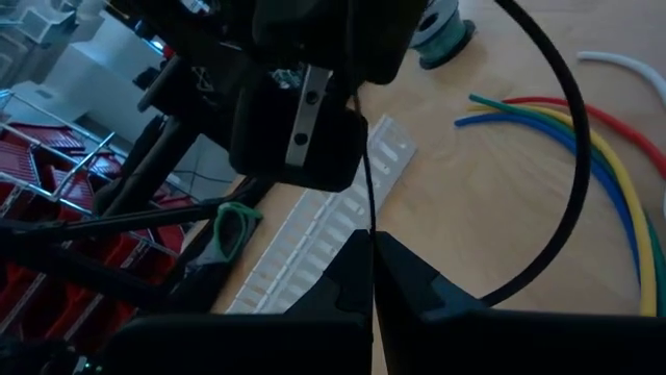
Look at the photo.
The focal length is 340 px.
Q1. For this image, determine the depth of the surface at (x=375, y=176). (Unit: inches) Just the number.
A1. 11.6

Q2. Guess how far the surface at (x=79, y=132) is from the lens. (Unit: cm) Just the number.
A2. 202.2

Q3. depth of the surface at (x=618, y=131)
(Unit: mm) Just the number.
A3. 184

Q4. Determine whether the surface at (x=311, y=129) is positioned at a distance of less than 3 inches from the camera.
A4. Nope

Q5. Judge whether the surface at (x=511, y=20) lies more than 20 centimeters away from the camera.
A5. Yep

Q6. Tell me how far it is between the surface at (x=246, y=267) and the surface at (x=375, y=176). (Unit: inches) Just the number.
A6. 9.2

